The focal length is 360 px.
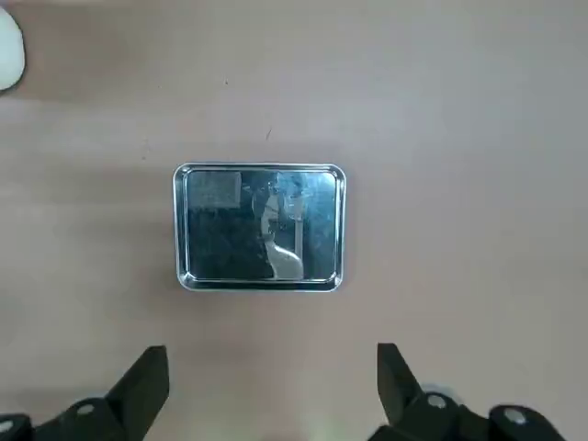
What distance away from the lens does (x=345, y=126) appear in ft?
1.805

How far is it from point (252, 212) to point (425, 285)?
310mm

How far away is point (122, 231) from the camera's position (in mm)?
577

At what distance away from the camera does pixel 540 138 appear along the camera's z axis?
55.0 centimetres

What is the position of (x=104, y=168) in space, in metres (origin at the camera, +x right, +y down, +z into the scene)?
(-0.303, -0.085, 0.561)

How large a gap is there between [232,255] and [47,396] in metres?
0.422

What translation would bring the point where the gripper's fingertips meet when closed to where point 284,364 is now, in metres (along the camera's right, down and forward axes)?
(-0.010, 0.191, 0.456)

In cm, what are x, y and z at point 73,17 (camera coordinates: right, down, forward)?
(-33.0, -30.5, 52.7)

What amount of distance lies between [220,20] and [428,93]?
0.333m

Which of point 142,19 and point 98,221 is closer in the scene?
point 142,19

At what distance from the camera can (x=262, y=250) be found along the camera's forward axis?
22.69 inches

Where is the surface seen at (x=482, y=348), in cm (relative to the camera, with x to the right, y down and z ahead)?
(32.1, 21.7, 60.5)

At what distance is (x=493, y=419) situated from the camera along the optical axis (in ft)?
0.304

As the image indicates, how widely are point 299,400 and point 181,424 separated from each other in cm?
21.7

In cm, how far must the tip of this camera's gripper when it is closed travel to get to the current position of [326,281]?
43.4

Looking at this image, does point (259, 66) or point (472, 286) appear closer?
point (259, 66)

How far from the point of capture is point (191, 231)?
571 millimetres

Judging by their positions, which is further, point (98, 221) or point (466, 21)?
point (98, 221)

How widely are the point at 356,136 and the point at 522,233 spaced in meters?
0.314

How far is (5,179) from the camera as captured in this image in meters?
0.564

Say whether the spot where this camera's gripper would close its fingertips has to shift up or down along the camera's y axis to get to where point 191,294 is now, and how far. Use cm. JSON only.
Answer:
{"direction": "down", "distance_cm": 6.6}

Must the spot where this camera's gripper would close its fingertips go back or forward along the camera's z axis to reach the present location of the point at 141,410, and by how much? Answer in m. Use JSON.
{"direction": "back", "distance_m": 0.038}

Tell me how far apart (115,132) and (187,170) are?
0.424 ft

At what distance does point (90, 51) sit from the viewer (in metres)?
0.534

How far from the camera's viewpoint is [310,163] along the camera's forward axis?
1.825 ft
